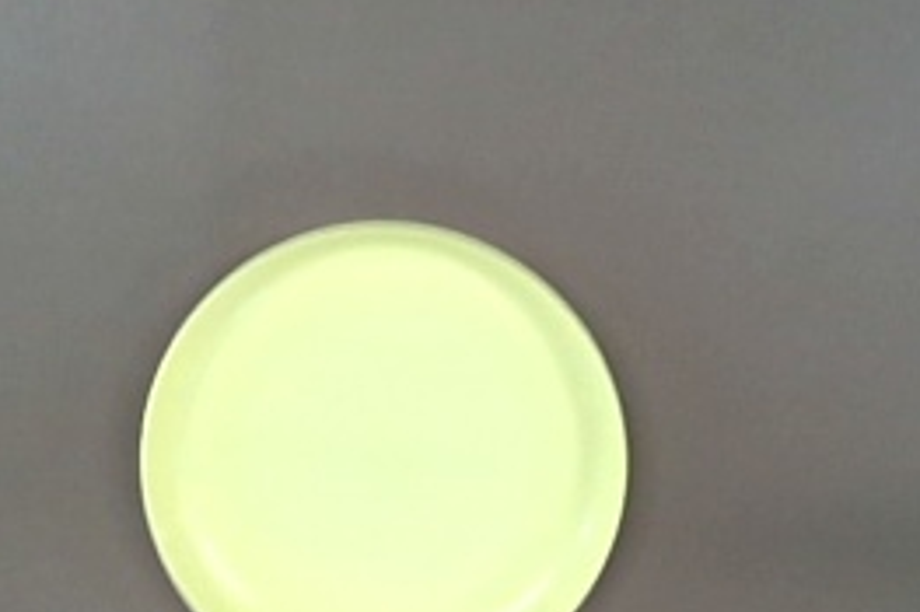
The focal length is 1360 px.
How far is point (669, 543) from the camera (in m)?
0.53
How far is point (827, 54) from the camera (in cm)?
49.4
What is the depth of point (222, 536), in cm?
52.9
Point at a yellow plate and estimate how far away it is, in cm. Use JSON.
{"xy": [386, 417], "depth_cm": 52.0}
